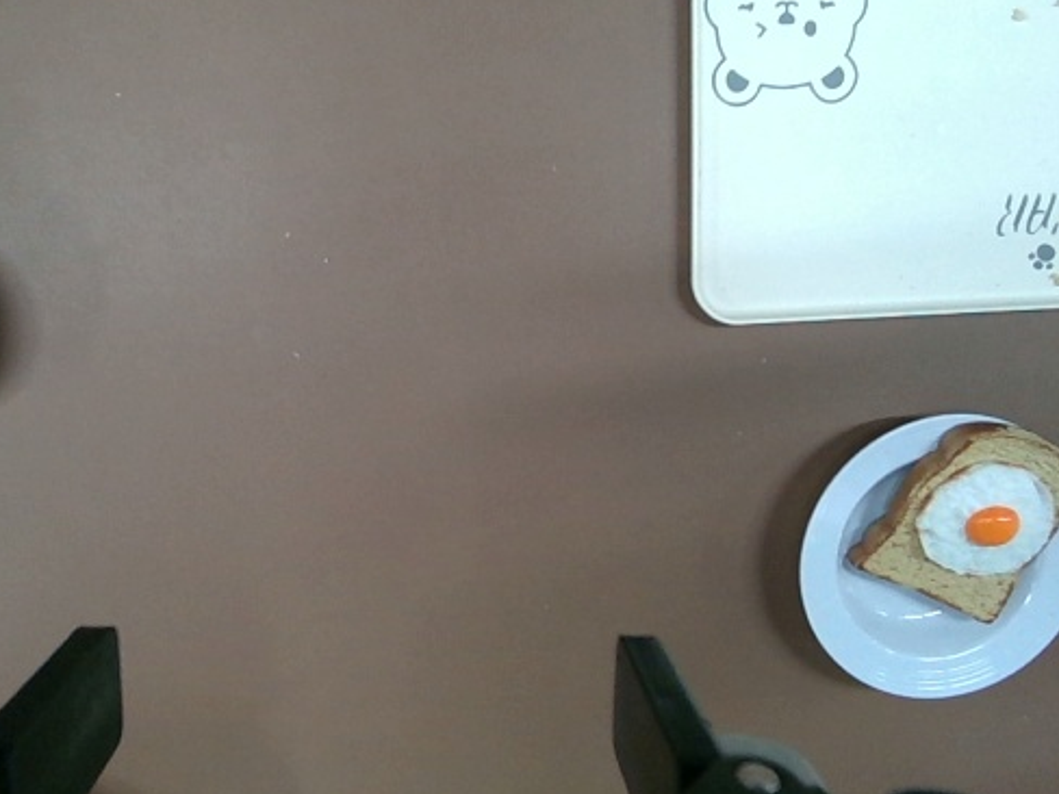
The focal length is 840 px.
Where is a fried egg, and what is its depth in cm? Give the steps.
Location: (988, 517)
Edge pixels: (919, 527), (1052, 511)
Size in pixels = √((1052 − 919)² + (527 − 511)²) = 134 px
Real size ≈ 9.4 cm
Distance = focal length × real size / size in pixels = 840 × 9.4 / 134 = 58.9 cm
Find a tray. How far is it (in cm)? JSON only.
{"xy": [901, 87], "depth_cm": 59.3}
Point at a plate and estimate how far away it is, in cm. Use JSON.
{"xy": [910, 647], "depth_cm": 63.4}
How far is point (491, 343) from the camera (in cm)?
61.0
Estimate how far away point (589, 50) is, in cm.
58.3
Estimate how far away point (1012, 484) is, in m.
0.584
